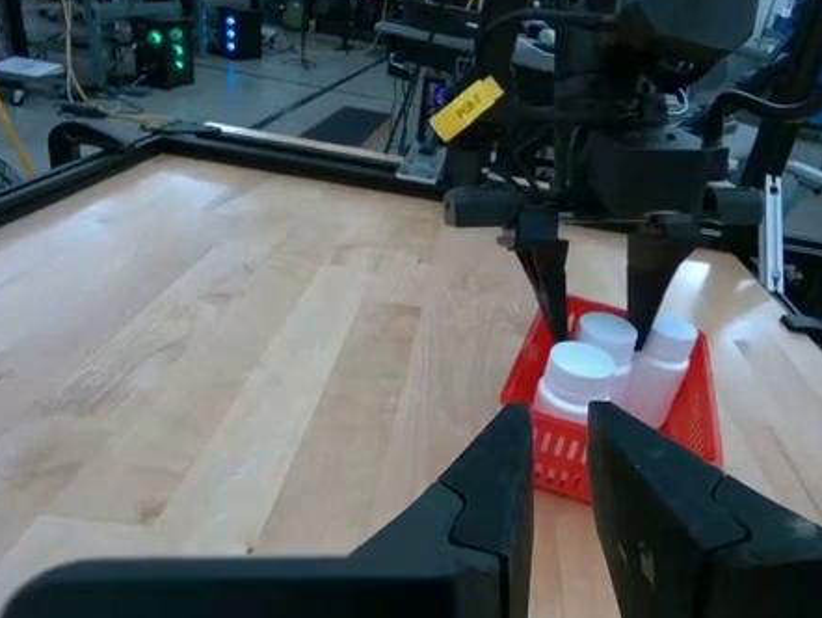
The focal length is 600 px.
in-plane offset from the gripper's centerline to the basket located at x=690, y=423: Right: 10 cm, down: 12 cm
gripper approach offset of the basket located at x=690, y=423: 21 cm
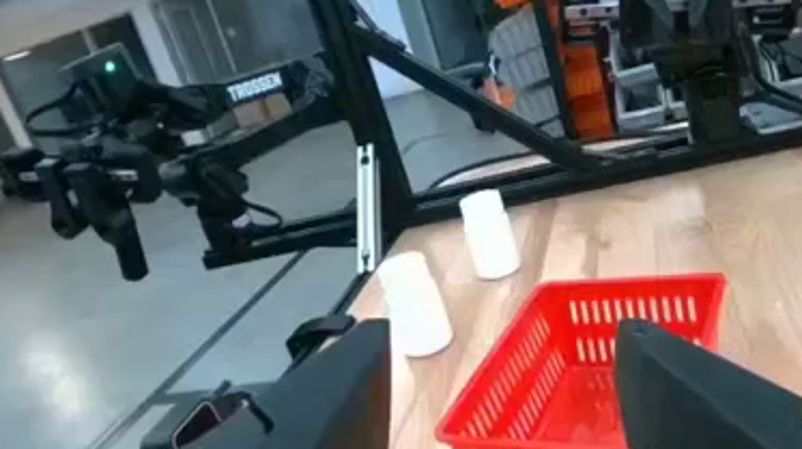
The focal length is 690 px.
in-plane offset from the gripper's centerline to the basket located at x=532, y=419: Right: 4 cm, down: 18 cm
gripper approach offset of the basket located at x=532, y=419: 23 cm
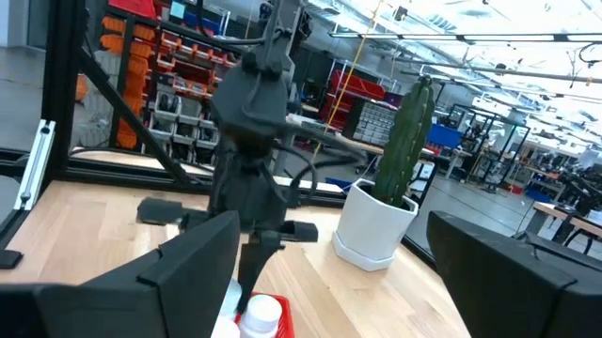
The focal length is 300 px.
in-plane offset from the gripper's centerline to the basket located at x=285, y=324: Left: 3 cm, down: 22 cm
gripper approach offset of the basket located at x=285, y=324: 15 cm
